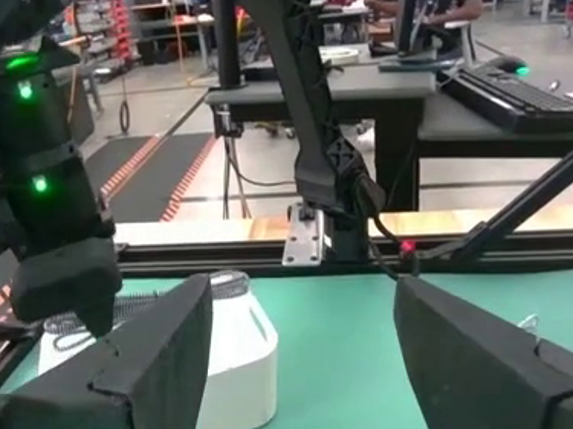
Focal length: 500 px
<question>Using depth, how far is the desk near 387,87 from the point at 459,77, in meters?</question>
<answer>0.273 meters.</answer>
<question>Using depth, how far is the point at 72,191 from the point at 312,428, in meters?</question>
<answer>0.279 meters.</answer>
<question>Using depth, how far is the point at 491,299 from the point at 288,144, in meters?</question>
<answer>2.974 meters.</answer>
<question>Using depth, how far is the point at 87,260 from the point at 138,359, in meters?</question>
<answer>0.253 meters.</answer>
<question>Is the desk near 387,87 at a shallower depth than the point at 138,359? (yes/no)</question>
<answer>No.</answer>
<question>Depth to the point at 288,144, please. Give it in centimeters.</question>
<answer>346.8 centimeters.</answer>
